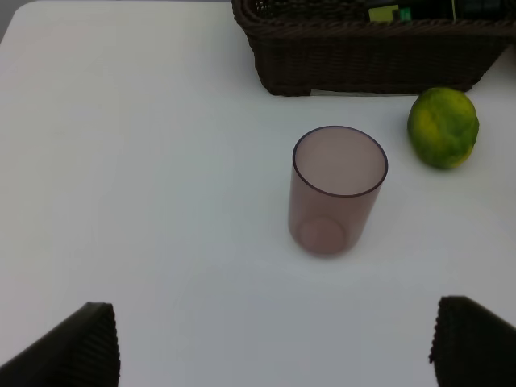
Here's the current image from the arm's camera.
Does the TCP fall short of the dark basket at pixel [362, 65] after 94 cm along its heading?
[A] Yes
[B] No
[B]
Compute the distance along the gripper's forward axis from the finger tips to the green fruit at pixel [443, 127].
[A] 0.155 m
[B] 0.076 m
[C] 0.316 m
[C]
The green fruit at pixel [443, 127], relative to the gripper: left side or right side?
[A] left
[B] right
[B]
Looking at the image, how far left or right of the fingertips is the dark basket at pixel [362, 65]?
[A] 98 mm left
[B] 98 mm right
[B]
